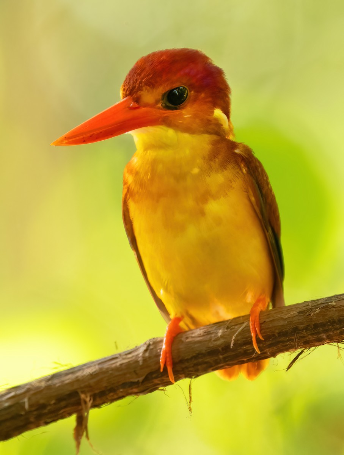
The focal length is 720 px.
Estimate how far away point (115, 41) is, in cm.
24.6
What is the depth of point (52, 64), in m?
0.25
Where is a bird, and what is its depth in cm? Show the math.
Pixel: (193, 198)
Endpoints: (152, 52), (247, 377)
Apparent size = √((247 − 152)² + (377 − 52)²) = 339 px
Real size ≈ 8.8 cm
Depth = focal length × real size / apparent size = 720 × 8.8 / 339 = 18.7 cm
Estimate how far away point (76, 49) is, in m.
0.25
